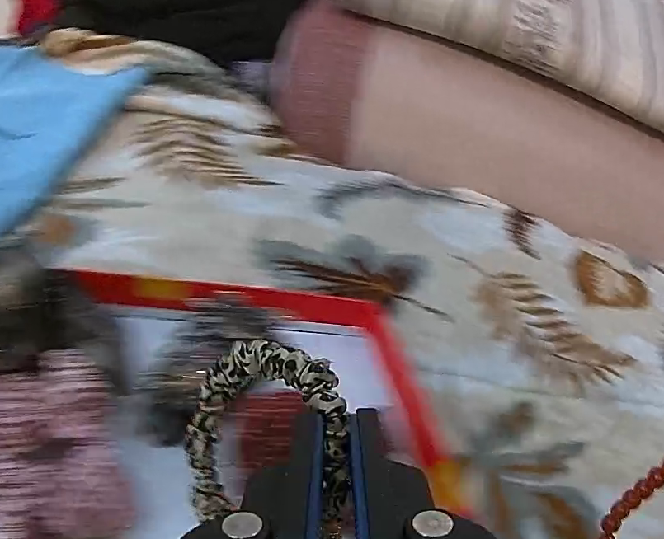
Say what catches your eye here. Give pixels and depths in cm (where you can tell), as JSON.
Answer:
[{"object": "leaf-print bed cover", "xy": [548, 335], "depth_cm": 40.3}, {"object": "red tray", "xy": [408, 393], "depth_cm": 27.3}, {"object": "pink spotted hair tie", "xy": [45, 459]}, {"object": "leopard hair tie", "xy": [258, 369]}]

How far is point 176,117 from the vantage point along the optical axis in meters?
0.534

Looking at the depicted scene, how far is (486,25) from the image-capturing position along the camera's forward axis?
1.715 ft

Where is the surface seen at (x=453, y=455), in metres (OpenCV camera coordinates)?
(0.071, 0.108, 0.276)

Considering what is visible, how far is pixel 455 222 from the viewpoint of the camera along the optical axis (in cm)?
53.6

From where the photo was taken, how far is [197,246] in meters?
0.373

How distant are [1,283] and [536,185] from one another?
24.60 inches

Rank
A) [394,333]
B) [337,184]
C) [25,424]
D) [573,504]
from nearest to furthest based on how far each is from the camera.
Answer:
[25,424], [573,504], [394,333], [337,184]

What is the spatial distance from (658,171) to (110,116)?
72.3 cm

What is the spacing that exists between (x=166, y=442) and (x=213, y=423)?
0.359ft

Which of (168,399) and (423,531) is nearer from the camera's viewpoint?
(423,531)

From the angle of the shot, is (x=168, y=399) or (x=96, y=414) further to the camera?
(x=168, y=399)

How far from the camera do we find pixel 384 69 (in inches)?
23.28

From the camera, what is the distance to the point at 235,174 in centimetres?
48.9

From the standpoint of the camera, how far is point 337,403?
120 mm

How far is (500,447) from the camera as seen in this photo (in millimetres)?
290

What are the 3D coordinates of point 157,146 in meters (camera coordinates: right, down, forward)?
(-0.174, -0.124, 0.477)

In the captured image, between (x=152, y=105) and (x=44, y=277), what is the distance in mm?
356
